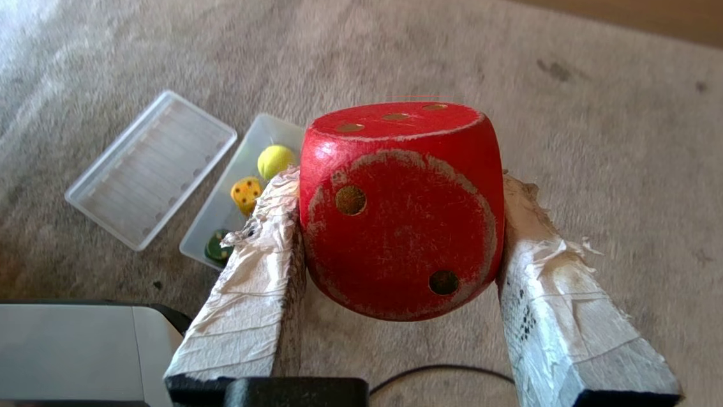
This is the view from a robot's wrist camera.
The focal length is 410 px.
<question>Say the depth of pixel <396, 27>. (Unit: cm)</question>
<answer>85.9 cm</answer>
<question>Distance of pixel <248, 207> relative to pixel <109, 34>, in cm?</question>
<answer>52.4 cm</answer>
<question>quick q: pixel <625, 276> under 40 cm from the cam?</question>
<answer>no</answer>
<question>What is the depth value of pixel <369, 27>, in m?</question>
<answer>0.859 m</answer>
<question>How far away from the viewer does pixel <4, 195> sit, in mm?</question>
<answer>722 mm</answer>
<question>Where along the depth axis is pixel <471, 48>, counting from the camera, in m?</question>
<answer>0.842 m</answer>
